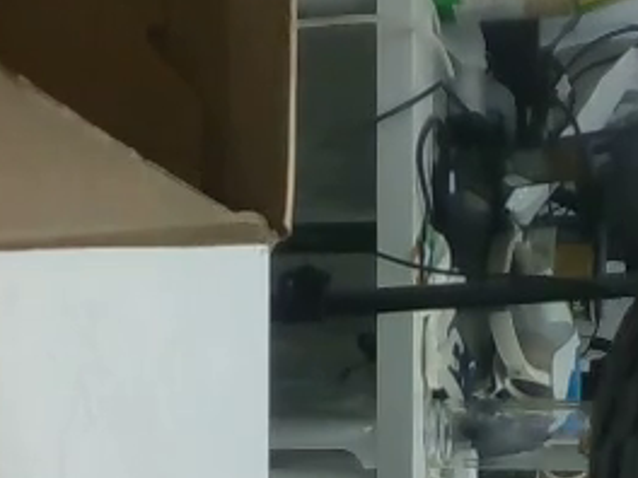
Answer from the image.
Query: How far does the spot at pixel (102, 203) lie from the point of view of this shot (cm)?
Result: 32.4 cm
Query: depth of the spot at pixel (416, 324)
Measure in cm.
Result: 120.4 cm
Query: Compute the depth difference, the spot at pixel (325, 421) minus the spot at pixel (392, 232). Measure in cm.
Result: 83.0 cm
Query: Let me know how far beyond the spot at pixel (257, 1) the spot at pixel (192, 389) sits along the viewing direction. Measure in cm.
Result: 29.7 cm
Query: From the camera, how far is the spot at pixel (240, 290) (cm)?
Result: 73.9 cm
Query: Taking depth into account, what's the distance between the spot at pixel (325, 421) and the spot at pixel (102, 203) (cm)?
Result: 177.5 cm
